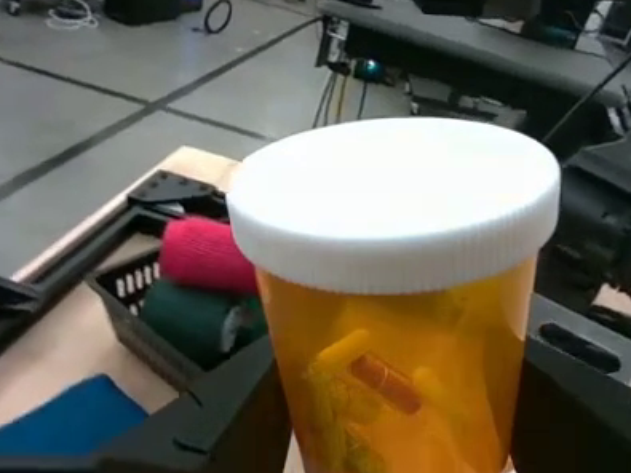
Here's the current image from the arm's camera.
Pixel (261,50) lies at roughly 4.171 meters from the camera.
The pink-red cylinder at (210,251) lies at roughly 0.319 meters from the camera.
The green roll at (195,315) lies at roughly 0.321 meters from the camera.
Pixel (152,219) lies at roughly 0.447 meters from the camera.
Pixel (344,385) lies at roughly 0.074 meters from the camera.
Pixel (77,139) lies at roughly 2.409 meters from the camera.
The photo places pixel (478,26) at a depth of 0.888 meters.
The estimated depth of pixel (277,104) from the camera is 3.262 meters.
